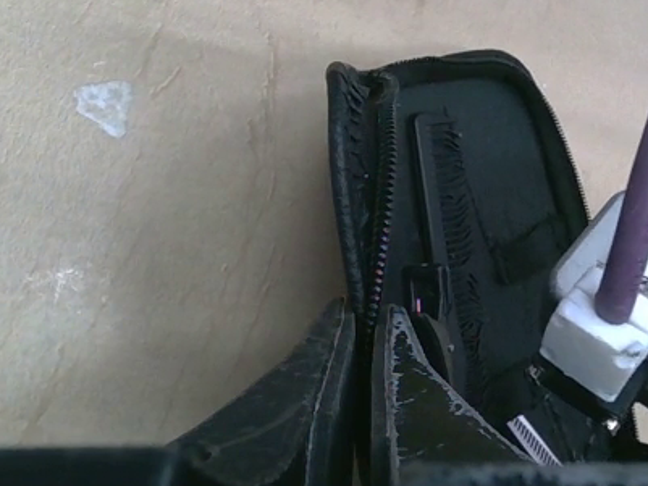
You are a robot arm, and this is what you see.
Q: Is the surface at (459,278) nearer the camera than the surface at (46,402) is? Return a boolean.
A: false
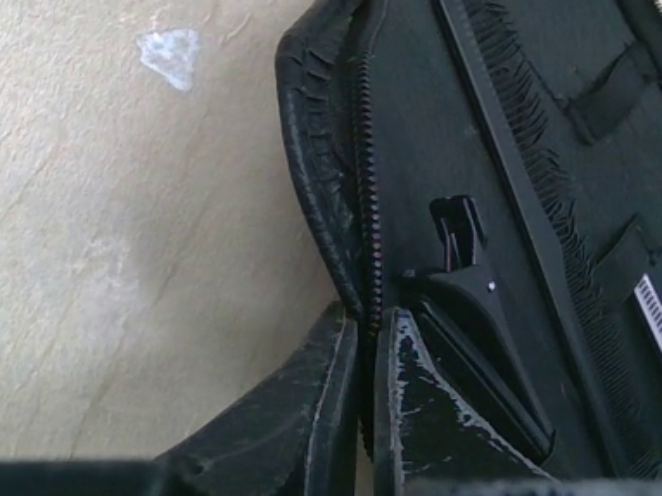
Q: Is the surface at (560,254) nearer the camera than the surface at (127,286) is? Return a boolean.
A: false
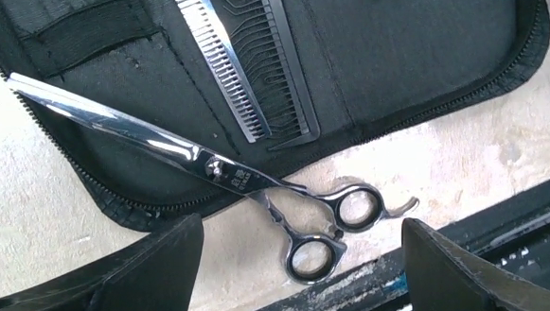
Q: Is the surface at (123,63) nearer the camera than the surface at (494,209) is? Return a boolean.
A: true
